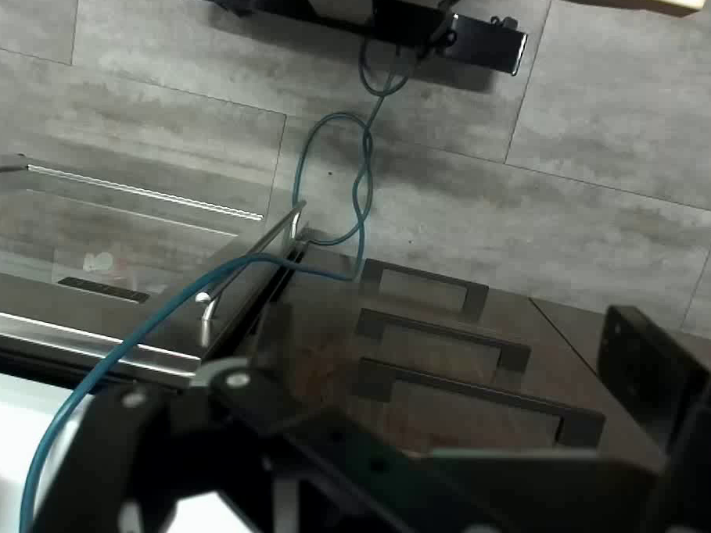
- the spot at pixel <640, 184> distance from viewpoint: 121 cm
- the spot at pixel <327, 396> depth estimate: 58 cm
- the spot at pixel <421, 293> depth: 100 cm
